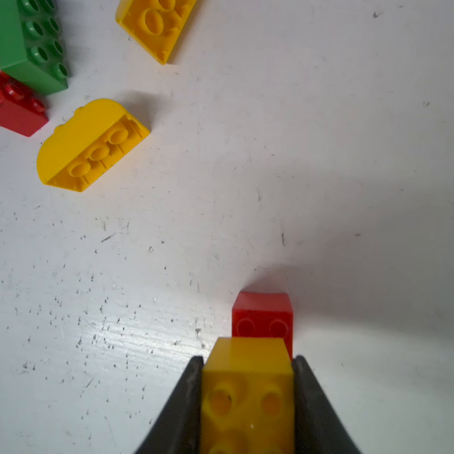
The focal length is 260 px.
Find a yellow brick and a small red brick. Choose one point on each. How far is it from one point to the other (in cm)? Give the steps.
Yellow brick: pixel (246, 393), depth: about 7.7 cm
Small red brick: pixel (261, 314), depth: about 13.0 cm
Offset in the image plane: about 0.9 cm
Depth offset = 13.0 - 7.7 = 5.3 cm
Straight-line distance = sqrt(offset in the image plane^2 + depth offset^2) = sqrt(0.9^2 + 5.3^2) = 5.4 cm
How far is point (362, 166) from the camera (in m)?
0.17
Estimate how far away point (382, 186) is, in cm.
16.6
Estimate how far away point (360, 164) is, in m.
0.17
